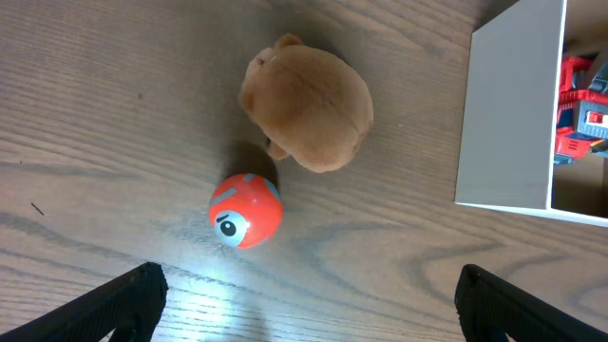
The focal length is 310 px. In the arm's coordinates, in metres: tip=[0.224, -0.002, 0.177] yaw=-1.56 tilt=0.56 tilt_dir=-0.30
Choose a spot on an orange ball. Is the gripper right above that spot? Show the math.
Orange ball: at (245, 207)
Spot straight below the gripper: (269, 229)
Error right in the image ≈ -0.018 m
Error up in the image ≈ 0.016 m
Image right, in the arm's axes = (cos(yaw), sin(yaw)) = (cos(-1.56), sin(-1.56)) = (0.011, -1.000)
Image up, in the arm's axes = (-sin(yaw), cos(yaw)) = (1.000, 0.011)
Move = error right × image right + error up × image up = -0.018 × (0.011, -1.000) + 0.016 × (1.000, 0.011) = (0.016, 0.018) m
Goal = tip + move = (0.224, -0.002) + (0.016, 0.018) = (0.240, 0.016) m
Length of the move = √(0.016² + 0.018²) = 0.024 m
Lined up (within 0.02 m)? 0.024 ≥ 0.02, so no
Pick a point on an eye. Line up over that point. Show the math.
Eye: at (231, 227)
Spot straight below the gripper: (269, 229)
Error right in the image ≈ -0.028 m
Error up in the image ≈ 0.002 m
Image right, in the arm's axes = (cos(yaw), sin(yaw)) = (cos(-1.56), sin(-1.56)) = (0.011, -1.000)
Image up, in the arm's axes = (-sin(yaw), cos(yaw)) = (1.000, 0.011)
Move = error right × image right + error up × image up = -0.028 × (0.011, -1.000) + 0.002 × (1.000, 0.011) = (0.002, 0.028) m
Goal = tip + move = (0.224, -0.002) + (0.002, 0.028) = (0.226, 0.026) m
Length of the move = √(0.002² + 0.028²) = 0.028 m
Lined up before moving (within 0.02 m)? 0.028 ≥ 0.02, so no
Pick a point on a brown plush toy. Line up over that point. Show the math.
Brown plush toy: at (305, 96)
Spot straight below the gripper: (269, 229)
Error right in the image ≈ 0.021 m
Error up in the image ≈ 0.095 m
Image right, in the arm's axes = (cos(yaw), sin(yaw)) = (cos(-1.56), sin(-1.56)) = (0.011, -1.000)
Image up, in the arm's axes = (-sin(yaw), cos(yaw)) = (1.000, 0.011)
Move = error right × image right + error up × image up = 0.021 × (0.011, -1.000) + 0.095 × (1.000, 0.011) = (0.095, -0.020) m
Goal = tip + move = (0.224, -0.002) + (0.095, -0.020) = (0.319, -0.022) m
Length of the move = √(0.095² + (-0.020)²) = 0.097 m
Lined up before moving (within 0.02 m)? 0.097 ≥ 0.02, so no
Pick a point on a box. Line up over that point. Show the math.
Box: at (509, 180)
Spot straight below the gripper: (269, 229)
Error right in the image ≈ 0.189 m
Error up in the image ≈ 0.039 m
Image right, in the arm's axes = (cos(yaw), sin(yaw)) = (cos(-1.56), sin(-1.56)) = (0.011, -1.000)
Image up, in the arm's axes = (-sin(yaw), cos(yaw)) = (1.000, 0.011)
Move = error right × image right + error up × image up = 0.189 × (0.011, -1.000) + 0.039 × (1.000, 0.011) = (0.041, -0.189) m
Goal = tip + move = (0.224, -0.002) + (0.041, -0.189) = (0.265, -0.191) m
Length of the move = √(0.041² + (-0.189)²) = 0.193 m
Lined up before moving (within 0.02 m)? 0.193 ≥ 0.02, so no
